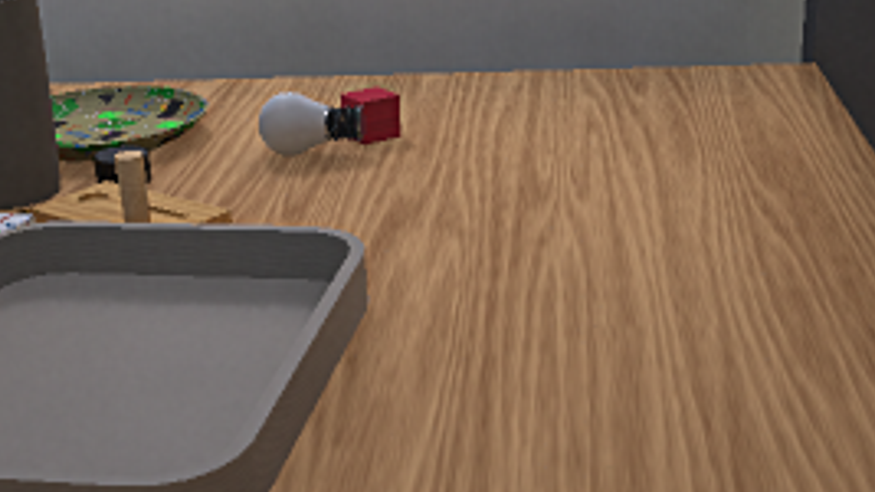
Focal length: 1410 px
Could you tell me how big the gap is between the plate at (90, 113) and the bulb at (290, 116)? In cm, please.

6 centimeters

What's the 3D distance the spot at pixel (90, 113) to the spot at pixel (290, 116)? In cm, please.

24 centimeters

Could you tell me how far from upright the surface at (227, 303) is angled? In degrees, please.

90°

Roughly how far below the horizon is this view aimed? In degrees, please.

21°

